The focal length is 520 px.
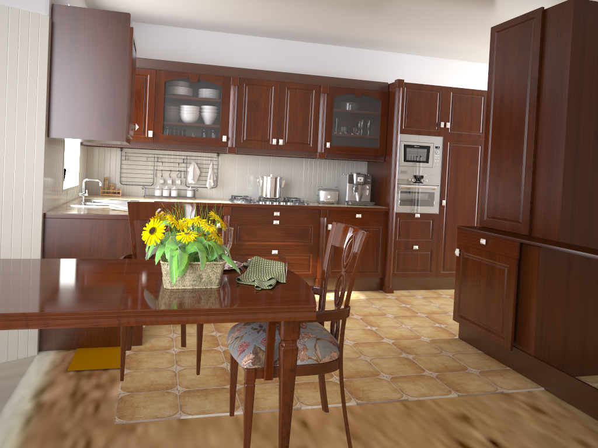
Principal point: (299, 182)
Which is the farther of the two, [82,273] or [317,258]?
[317,258]

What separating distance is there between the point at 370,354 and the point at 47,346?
1.95 metres

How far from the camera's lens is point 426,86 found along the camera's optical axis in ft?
16.5

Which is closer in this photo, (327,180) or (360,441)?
(360,441)

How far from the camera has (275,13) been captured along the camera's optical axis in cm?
436

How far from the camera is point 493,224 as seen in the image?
3502 millimetres

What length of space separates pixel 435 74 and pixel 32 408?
15.9 ft

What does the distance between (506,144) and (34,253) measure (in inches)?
118

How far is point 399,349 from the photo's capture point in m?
3.36

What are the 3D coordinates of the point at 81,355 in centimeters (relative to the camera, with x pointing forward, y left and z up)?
(299, 126, -100)

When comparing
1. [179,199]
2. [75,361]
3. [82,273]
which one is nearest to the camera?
[82,273]

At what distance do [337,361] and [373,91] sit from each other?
364 cm

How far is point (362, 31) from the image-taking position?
15.7 ft

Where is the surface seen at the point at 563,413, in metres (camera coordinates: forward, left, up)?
(2.56, -1.31, -1.15)

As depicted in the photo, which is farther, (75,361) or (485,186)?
(485,186)

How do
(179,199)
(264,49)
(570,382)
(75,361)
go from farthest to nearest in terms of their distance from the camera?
(264,49) → (179,199) → (75,361) → (570,382)

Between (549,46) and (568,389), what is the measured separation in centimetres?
194

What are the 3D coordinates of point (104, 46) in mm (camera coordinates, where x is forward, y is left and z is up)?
(3092, 1163, 814)

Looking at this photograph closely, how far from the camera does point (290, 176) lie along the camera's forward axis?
530 centimetres

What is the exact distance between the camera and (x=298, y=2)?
4038 millimetres

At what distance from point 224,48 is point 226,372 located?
3.27 metres

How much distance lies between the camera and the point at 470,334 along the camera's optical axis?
3.52 meters

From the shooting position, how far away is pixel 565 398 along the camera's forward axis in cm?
269
